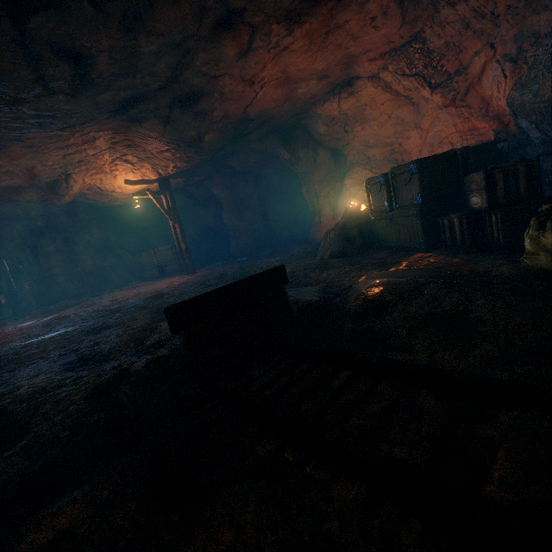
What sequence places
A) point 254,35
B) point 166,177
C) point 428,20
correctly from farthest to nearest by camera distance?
point 166,177 > point 428,20 > point 254,35

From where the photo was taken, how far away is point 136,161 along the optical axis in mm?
10930

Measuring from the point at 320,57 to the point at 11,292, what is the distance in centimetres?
2683

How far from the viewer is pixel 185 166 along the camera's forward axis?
12344 millimetres

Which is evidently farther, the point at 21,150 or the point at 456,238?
the point at 21,150

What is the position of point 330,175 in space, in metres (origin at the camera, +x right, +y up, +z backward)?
(2.43, 4.47, -12.27)

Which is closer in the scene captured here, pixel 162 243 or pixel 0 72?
pixel 0 72

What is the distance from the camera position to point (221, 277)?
33.6ft

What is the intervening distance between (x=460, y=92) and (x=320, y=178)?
583 centimetres

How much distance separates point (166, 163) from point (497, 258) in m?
11.4

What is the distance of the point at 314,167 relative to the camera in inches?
481

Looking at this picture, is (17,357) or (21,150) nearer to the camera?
(17,357)

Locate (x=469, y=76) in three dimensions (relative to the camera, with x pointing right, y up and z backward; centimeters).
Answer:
(482, 497, -687)

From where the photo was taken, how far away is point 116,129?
8.81m

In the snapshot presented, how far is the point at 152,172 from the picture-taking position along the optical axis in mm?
11852

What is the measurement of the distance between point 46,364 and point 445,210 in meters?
7.45

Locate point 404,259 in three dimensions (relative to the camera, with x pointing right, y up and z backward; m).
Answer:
(2.50, 0.33, -5.39)

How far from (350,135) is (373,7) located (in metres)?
5.06

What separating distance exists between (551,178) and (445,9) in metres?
4.19

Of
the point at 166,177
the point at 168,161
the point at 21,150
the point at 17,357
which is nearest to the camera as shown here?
the point at 17,357

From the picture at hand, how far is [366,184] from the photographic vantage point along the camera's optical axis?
281 inches

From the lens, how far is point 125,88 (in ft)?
19.8

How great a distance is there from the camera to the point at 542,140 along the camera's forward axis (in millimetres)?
5824
